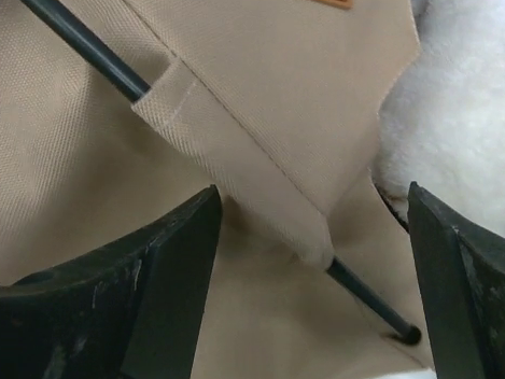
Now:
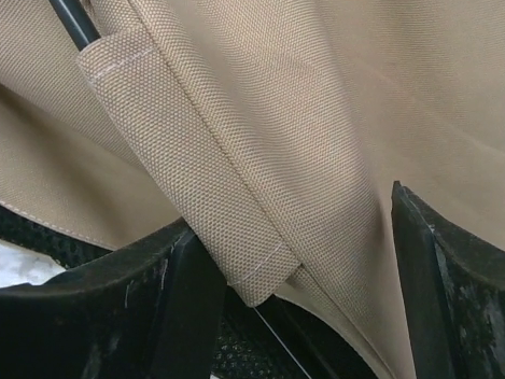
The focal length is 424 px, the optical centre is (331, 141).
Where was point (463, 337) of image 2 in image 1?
on the gripper
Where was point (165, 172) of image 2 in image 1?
moved
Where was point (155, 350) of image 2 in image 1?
on the gripper
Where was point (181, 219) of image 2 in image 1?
on the gripper
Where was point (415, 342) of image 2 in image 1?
on the gripper
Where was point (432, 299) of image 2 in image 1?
on the gripper
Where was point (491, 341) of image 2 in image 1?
on the gripper
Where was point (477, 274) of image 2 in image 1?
on the gripper
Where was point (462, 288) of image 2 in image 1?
on the gripper
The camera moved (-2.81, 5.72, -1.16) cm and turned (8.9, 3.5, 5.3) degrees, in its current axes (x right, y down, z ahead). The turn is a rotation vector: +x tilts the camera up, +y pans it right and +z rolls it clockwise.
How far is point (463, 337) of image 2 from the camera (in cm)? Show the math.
Same point in image 1: it moves with the camera, so can't triangulate
Estimated depth ≈ 7.0 cm
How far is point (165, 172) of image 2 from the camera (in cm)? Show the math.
Same point in image 1: it moved, so can't triangulate
Estimated depth ≈ 10.7 cm
